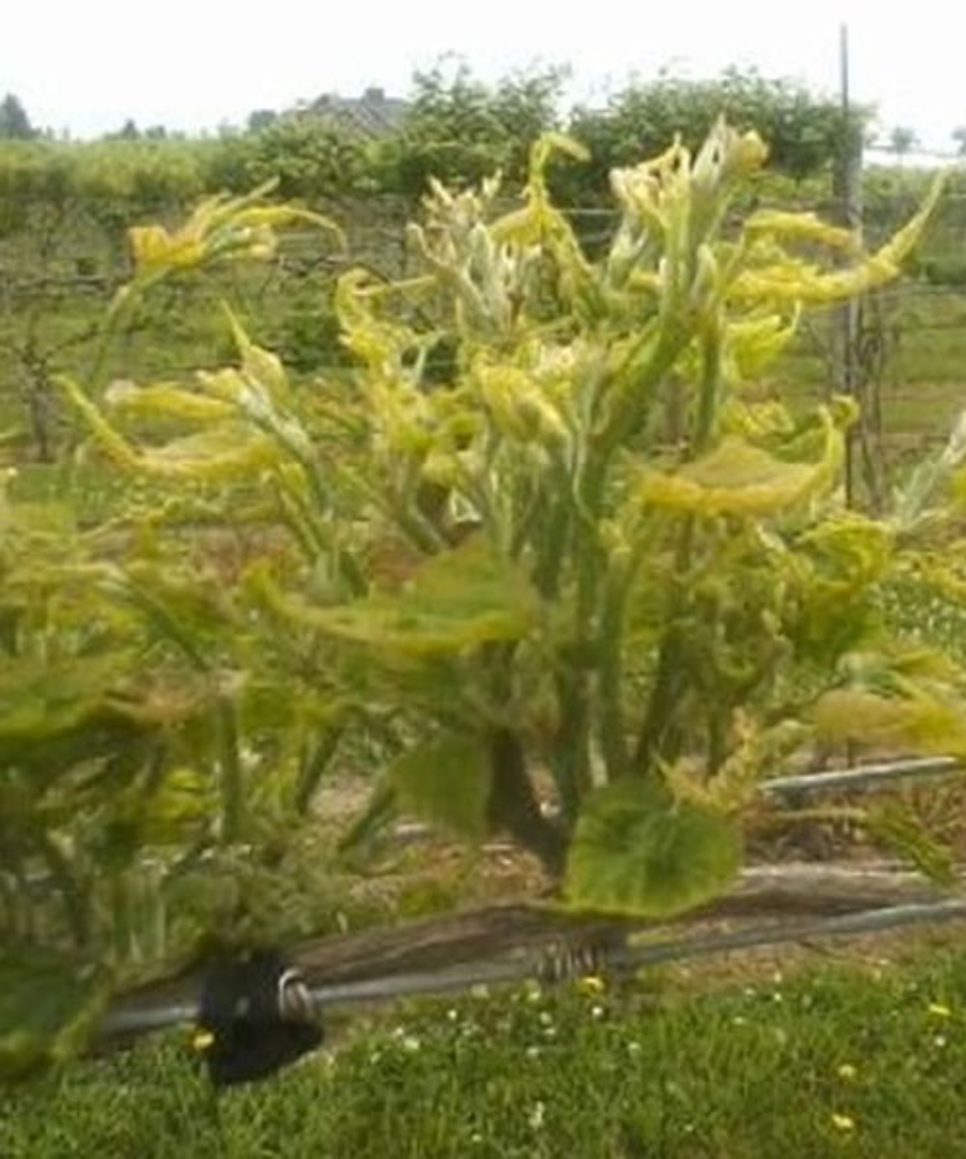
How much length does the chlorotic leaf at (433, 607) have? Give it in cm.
9
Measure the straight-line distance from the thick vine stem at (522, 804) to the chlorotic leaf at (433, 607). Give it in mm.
86
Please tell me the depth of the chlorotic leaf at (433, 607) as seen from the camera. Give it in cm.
137
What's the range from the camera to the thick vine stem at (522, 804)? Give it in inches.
56
